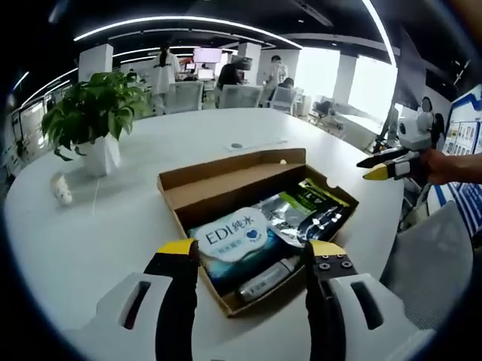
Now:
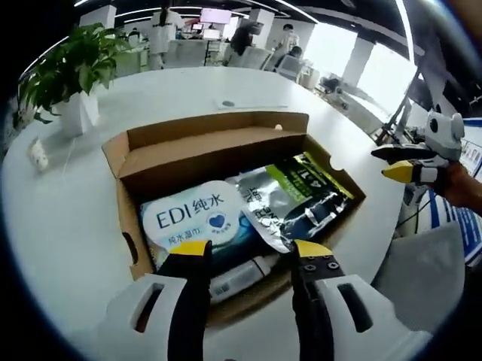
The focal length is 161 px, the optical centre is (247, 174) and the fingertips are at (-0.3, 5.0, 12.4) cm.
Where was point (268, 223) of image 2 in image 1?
[287, 232]
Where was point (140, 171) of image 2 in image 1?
[191, 204]
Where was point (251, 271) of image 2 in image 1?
[281, 270]
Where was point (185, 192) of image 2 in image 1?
[224, 218]
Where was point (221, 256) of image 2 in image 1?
[256, 259]
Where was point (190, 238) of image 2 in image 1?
[234, 247]
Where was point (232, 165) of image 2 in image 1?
[254, 195]
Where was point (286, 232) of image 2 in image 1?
[301, 236]
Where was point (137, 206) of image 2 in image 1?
[186, 231]
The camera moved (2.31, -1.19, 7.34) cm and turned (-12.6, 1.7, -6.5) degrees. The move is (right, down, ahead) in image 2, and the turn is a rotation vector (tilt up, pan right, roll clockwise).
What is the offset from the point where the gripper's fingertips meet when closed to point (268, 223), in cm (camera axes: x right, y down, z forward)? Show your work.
In image 1: (287, 232)
Lens distortion: too large to triangulate
Estimated depth ~ 16.5 cm
Right of the camera ~ 2.2 cm
Down from the camera ~ 5.3 cm
Offset = (right, down, depth) - fingertips = (2.2, 5.3, 16.5) - (-0.3, 5.0, 12.4) = (2.5, 0.3, 4.1) cm
Would the fingertips close on that exact spot? no
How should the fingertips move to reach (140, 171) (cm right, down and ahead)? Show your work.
In image 1: (191, 204)
Lens distortion: too large to triangulate
Estimated depth ~ 13.8 cm
Right of the camera ~ -11.0 cm
Down from the camera ~ -0.3 cm
Offset = (right, down, depth) - fingertips = (-11.0, -0.3, 13.8) - (-0.3, 5.0, 12.4) = (-10.7, -5.3, 1.4) cm
Would the fingertips close on that exact spot? no
